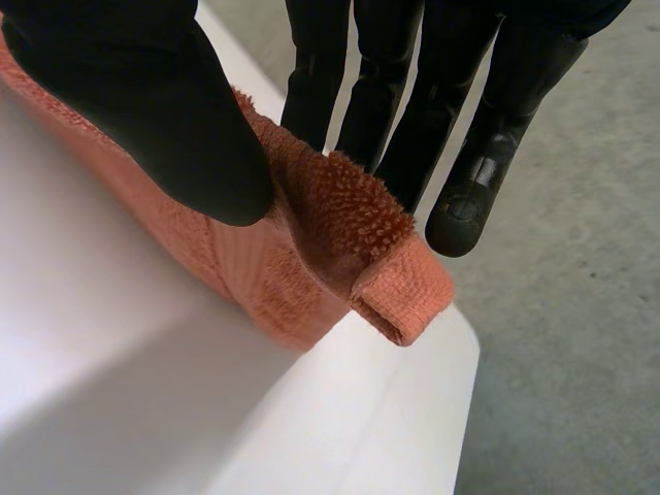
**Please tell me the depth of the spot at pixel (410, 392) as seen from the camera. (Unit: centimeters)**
~48.6 centimeters.

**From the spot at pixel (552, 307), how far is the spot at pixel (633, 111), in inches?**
~12.3 inches.

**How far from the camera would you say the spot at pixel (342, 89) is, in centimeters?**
~69.5 centimeters.

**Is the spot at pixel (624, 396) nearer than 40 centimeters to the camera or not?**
Nope.

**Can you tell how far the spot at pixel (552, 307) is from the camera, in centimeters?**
~66.4 centimeters.

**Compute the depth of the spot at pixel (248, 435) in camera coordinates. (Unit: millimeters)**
~323 millimeters.

